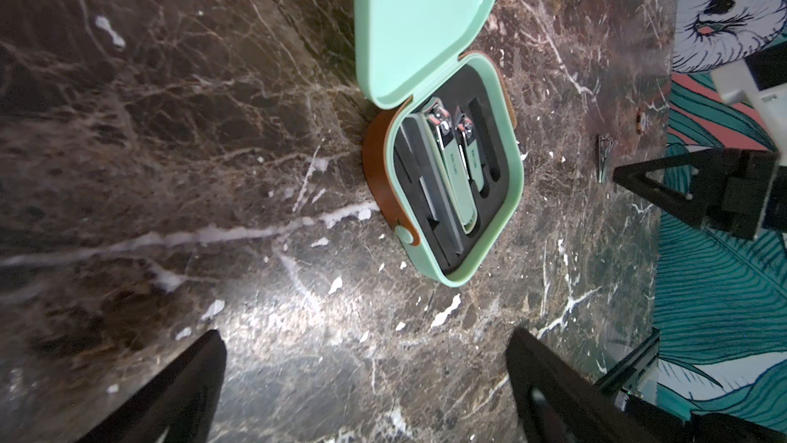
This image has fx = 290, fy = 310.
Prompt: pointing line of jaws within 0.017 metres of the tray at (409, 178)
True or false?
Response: false

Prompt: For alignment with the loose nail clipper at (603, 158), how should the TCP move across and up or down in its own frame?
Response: right: 0.297 metres / down: 0.054 metres

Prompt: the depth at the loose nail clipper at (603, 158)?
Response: 0.360 metres

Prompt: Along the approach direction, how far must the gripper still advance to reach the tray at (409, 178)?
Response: 0.070 metres

